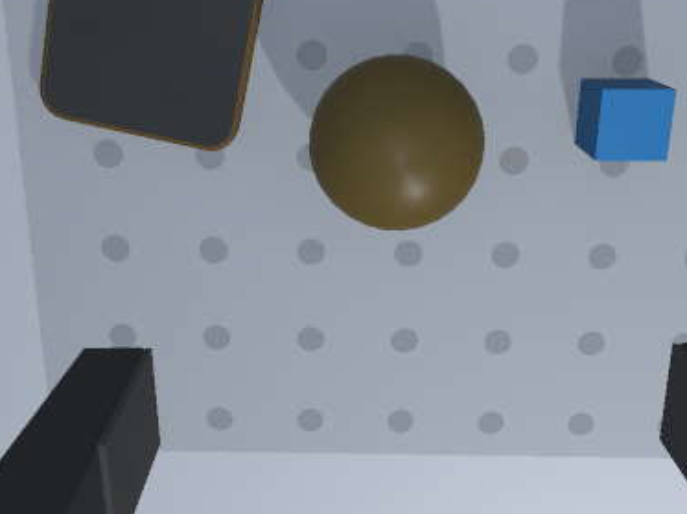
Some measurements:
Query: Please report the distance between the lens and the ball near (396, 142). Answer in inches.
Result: around 8.5 inches
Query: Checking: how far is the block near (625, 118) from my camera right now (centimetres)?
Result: around 24.6 centimetres
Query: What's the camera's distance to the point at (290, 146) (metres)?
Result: around 0.274 metres
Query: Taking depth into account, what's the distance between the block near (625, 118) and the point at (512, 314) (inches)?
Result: around 3.5 inches
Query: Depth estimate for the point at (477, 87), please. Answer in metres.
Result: around 0.266 metres
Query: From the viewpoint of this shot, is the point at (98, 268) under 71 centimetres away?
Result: yes
